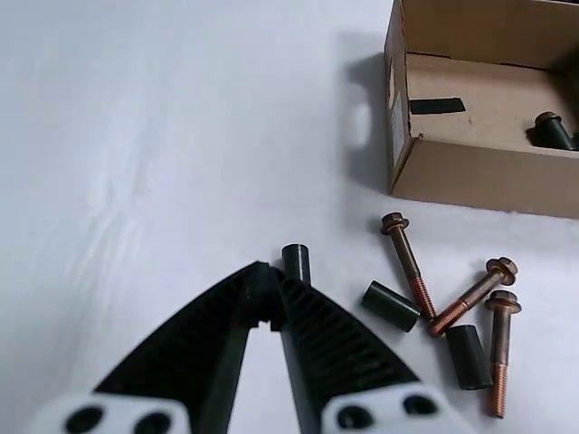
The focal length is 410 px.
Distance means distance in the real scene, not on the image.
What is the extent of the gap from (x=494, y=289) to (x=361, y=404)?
0.233 meters

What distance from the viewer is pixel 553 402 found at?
238mm

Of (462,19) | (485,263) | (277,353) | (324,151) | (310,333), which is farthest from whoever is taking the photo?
(462,19)

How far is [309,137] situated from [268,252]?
0.393 ft

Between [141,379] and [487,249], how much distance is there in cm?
27.2

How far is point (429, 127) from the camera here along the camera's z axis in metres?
0.365

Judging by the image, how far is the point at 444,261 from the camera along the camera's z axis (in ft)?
0.943

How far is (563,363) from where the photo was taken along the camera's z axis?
0.825 ft

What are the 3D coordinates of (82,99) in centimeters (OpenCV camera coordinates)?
(-18.5, -10.4, 36.5)

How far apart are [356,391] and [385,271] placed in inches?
8.18

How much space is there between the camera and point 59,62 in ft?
1.284

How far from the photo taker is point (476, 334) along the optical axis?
244 mm

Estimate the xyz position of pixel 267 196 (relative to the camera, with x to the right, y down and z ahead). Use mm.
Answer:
(-18, -15, 315)

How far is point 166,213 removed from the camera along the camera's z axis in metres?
0.301

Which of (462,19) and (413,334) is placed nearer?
(413,334)

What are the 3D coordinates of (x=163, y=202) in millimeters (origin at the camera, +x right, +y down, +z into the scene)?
(-95, -10, 306)

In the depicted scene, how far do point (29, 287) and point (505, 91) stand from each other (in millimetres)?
433

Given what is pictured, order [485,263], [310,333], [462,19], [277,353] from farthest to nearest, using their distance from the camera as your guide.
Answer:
[462,19] > [485,263] > [277,353] > [310,333]

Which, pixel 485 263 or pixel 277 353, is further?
pixel 485 263

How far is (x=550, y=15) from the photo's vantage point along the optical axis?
0.371 meters

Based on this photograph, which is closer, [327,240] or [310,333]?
[310,333]

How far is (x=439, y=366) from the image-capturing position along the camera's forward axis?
24.6 cm
